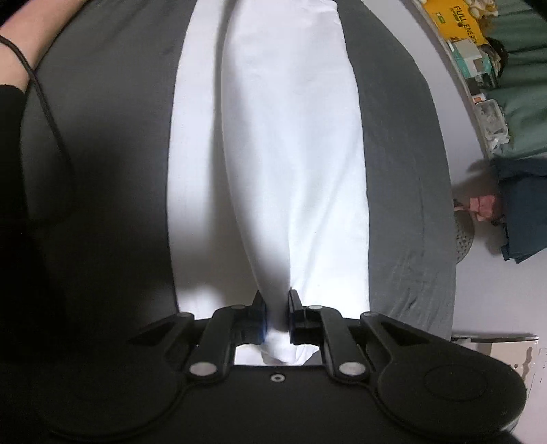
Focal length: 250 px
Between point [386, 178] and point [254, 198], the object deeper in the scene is point [386, 178].
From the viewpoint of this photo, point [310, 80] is 0.21 m away.
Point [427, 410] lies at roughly 0.04 m from the camera.
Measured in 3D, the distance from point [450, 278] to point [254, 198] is 0.61 m.
